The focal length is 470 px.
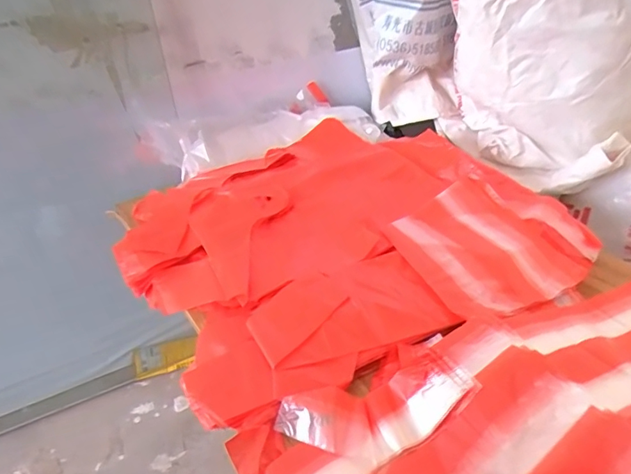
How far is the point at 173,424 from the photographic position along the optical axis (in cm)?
92.2

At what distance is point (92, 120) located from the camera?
0.761 metres

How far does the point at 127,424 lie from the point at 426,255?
0.717 m

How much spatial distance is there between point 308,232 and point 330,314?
5.95 inches

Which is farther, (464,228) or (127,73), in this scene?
(127,73)

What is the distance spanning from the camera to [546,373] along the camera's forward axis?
1.242 ft

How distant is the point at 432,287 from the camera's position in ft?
1.764

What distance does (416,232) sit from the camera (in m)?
0.605

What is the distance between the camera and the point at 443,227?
606 mm

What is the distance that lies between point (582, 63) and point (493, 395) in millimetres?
531

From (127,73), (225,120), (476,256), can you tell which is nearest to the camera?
(476,256)

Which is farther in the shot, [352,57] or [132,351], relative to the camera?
[132,351]

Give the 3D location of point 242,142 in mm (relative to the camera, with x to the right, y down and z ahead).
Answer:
(-129, -168, 823)

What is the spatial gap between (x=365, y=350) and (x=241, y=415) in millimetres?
136

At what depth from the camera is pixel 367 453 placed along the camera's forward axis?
39.6 cm

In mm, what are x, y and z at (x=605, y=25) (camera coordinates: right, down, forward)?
(397, -290, 645)

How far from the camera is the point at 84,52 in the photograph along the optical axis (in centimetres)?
65.4

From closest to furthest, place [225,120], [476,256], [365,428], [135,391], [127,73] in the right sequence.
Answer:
[365,428] → [476,256] → [127,73] → [225,120] → [135,391]

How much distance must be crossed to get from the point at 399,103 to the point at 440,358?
56.1cm

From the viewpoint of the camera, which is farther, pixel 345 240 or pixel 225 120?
pixel 225 120

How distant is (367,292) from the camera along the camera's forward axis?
530 millimetres

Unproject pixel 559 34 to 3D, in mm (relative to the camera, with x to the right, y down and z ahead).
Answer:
(341, -283, 658)

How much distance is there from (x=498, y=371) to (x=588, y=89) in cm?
50.7
